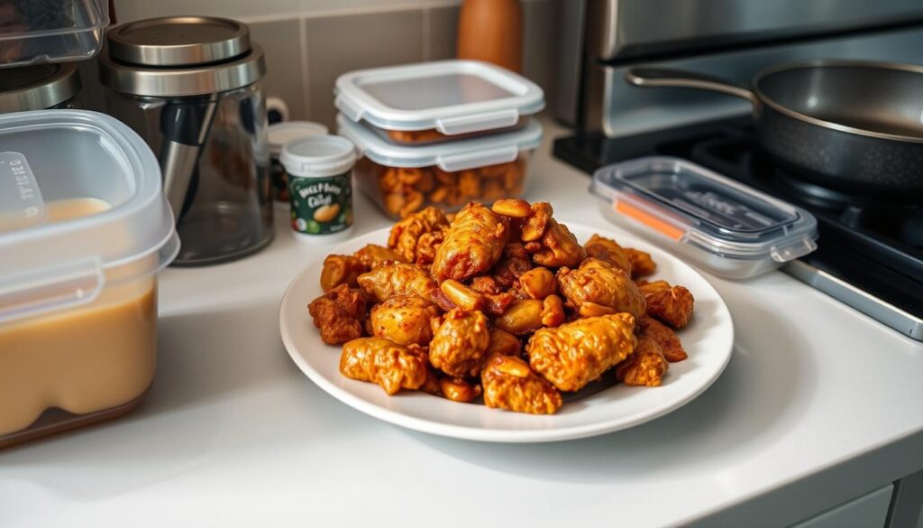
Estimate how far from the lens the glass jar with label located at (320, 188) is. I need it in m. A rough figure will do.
About 1.01 m from the camera.

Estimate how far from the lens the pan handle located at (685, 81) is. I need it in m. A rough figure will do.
About 1.12 m from the camera.

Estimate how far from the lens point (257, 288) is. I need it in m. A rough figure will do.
About 0.97 m from the camera.

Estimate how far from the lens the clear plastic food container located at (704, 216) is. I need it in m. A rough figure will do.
About 1.02 m from the camera.

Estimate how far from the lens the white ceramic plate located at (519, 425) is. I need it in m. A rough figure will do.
About 0.79 m from the camera.

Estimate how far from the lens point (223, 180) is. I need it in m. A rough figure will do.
About 1.05 m from the camera.

